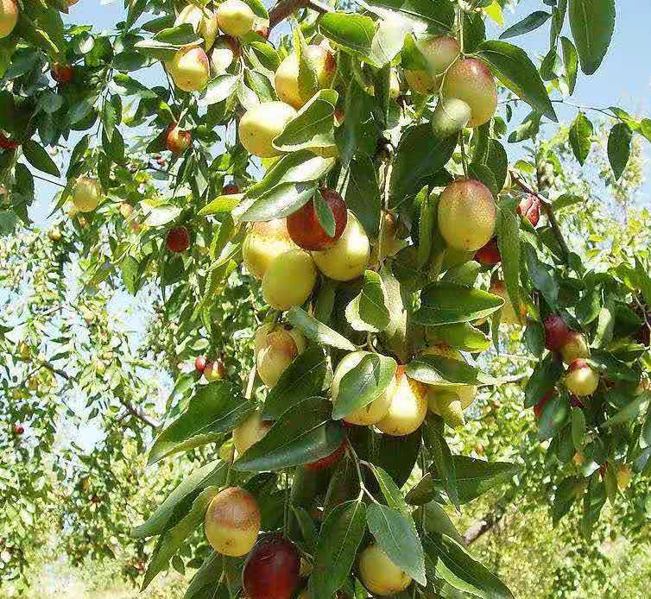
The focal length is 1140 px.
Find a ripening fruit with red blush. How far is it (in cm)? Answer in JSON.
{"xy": [232, 522], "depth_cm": 53.5}
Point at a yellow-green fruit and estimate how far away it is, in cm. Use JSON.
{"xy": [369, 408], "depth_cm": 52.3}
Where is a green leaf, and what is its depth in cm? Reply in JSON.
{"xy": [465, 480], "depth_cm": 57.8}
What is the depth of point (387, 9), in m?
0.554
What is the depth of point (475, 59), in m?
0.565
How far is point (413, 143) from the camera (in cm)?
57.0
